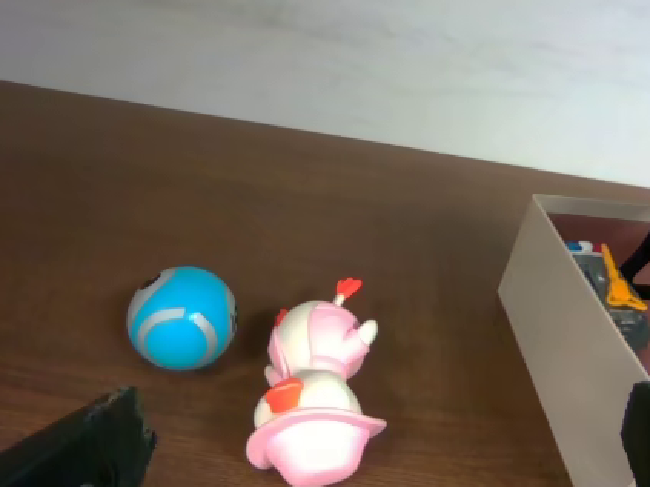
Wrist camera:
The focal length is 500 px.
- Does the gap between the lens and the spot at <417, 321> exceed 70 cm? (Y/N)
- N
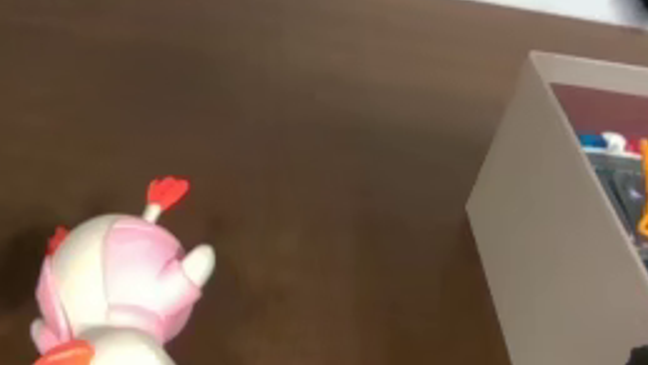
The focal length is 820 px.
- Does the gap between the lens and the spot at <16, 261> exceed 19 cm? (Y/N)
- Y
